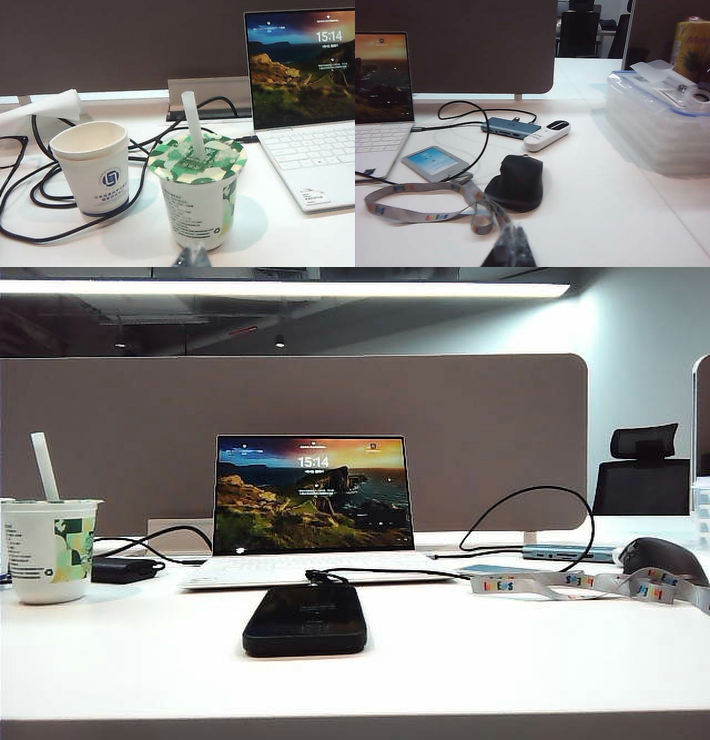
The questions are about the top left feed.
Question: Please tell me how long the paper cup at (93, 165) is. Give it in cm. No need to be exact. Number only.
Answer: 10

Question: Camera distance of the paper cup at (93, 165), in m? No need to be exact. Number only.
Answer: 0.32

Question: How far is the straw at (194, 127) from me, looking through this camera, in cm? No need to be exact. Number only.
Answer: 28

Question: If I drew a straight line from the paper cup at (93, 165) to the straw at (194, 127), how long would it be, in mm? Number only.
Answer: 116

